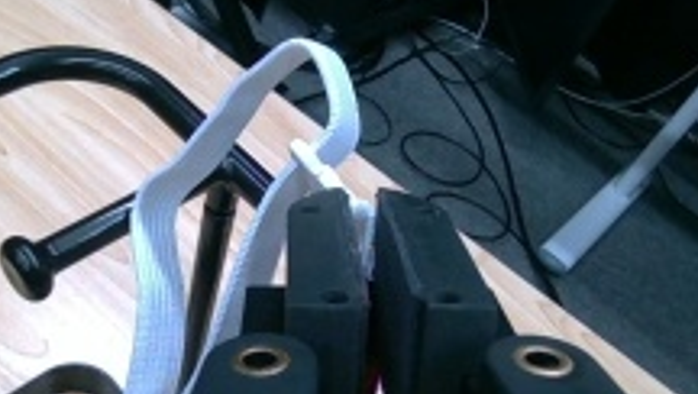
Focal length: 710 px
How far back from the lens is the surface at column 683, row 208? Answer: 172.4 centimetres
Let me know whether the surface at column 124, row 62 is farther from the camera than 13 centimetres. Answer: Yep
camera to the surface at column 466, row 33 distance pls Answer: 191.6 centimetres
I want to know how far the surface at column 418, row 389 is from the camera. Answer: 7.7 centimetres
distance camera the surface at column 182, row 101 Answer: 16.1 centimetres
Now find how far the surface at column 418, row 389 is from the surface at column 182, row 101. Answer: 10.5 centimetres
